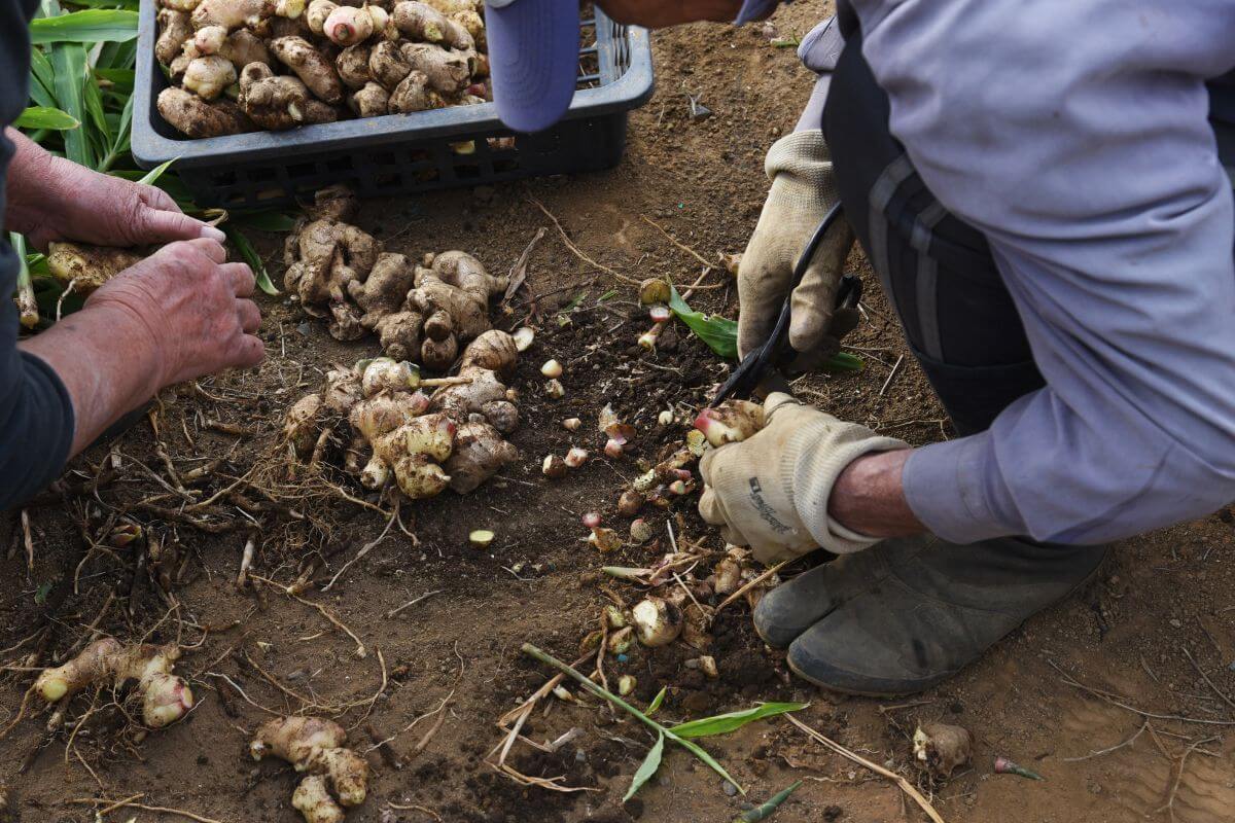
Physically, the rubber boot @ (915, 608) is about 25.7 cm in length.
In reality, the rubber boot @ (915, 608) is 11.1 cm wide.
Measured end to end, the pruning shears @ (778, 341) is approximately 18.7 cm.
